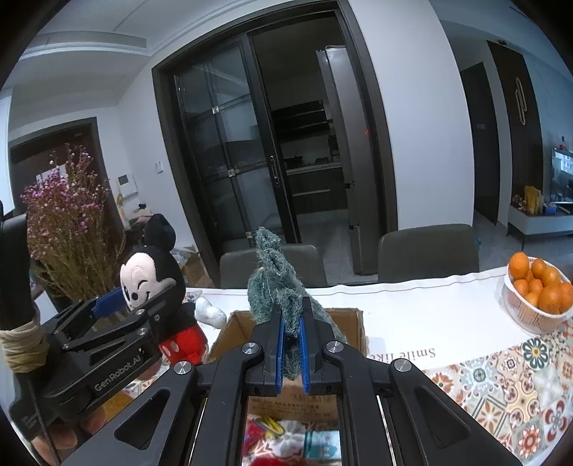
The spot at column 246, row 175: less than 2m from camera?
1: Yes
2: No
1
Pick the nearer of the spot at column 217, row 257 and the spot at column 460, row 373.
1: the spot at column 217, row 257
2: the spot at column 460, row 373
2
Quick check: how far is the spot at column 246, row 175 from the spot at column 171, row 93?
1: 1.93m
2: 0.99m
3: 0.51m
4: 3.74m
2
